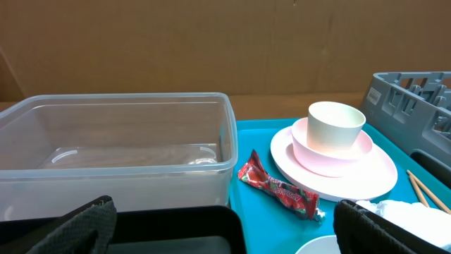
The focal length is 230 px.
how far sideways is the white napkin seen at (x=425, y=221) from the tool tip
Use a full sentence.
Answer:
The side offset from the fingertips to the white napkin works out to 21.0 centimeters to the right.
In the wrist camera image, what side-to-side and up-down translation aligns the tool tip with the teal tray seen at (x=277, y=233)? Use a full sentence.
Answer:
To face the teal tray head-on, the hand should translate 6.0 centimeters to the right and 15.4 centimeters down.
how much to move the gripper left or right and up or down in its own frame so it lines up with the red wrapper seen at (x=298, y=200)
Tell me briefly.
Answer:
Go 8.6 centimeters to the right and 12.5 centimeters down.
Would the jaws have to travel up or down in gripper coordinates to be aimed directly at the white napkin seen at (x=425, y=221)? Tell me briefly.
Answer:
Shift down.
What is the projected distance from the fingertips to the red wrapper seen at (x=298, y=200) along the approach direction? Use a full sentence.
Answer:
Depth-wise, along the approach, the red wrapper lies in front of the fingers by 13.6 centimeters.
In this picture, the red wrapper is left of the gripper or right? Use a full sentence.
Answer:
For alignment with the red wrapper, the direction of travel is right.
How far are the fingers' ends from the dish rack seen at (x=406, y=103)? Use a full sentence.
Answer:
Right now, the dish rack is 43.8 centimeters from the gripper tips.
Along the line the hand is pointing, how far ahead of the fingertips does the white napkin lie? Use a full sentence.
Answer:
Only counting the approach direction, the white napkin is forward of the fingertip plane by 10.1 centimeters.
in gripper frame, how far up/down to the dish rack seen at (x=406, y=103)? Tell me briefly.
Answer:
Go 6.2 centimeters down.
